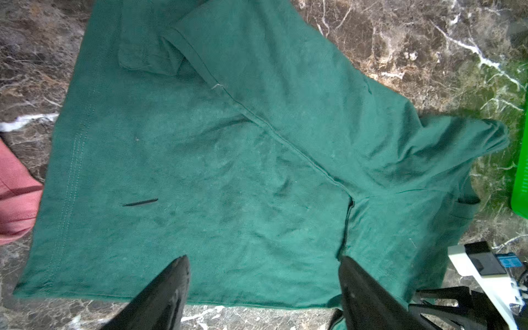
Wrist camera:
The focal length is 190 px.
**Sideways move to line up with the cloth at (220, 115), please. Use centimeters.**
Left by 4.3 centimeters

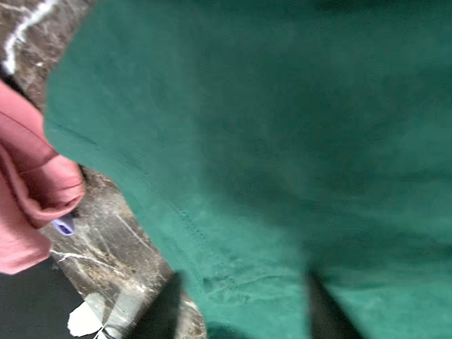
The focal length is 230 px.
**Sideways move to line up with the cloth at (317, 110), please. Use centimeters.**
Right by 2.5 centimeters

